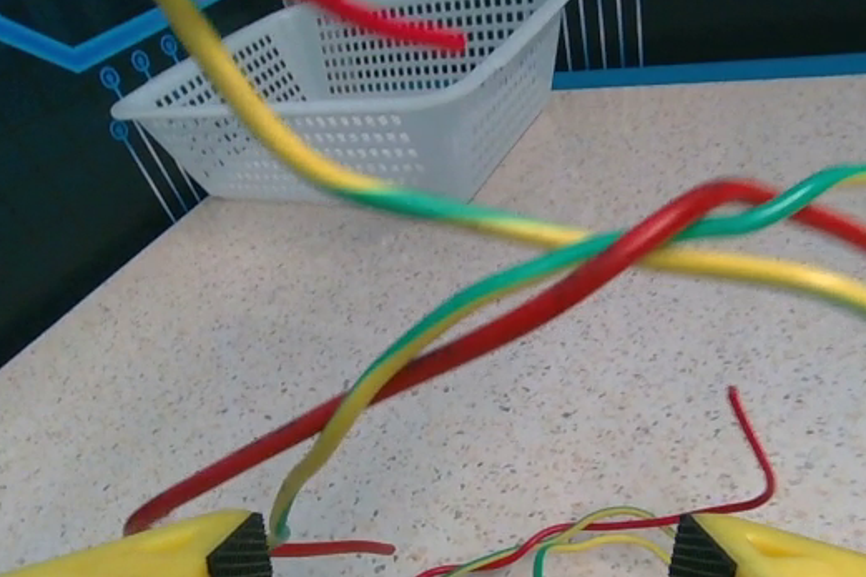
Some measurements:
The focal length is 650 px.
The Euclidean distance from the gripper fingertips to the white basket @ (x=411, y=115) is 13.7 inches.
